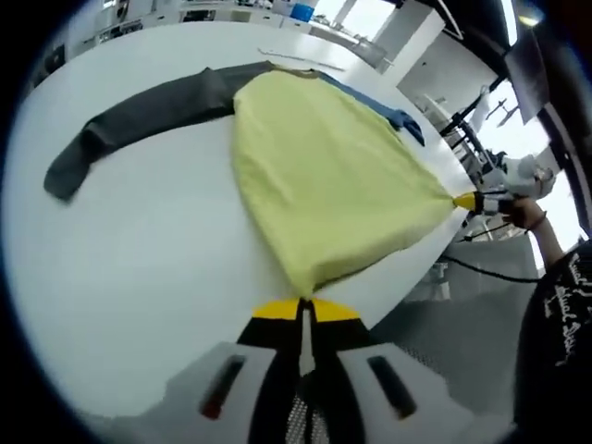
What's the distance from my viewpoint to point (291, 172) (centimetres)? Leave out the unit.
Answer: 19.7
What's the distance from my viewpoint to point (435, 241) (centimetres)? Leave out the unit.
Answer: 25.9
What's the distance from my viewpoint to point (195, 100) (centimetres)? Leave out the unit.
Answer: 19.0
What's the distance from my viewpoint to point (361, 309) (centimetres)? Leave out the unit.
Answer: 16.3
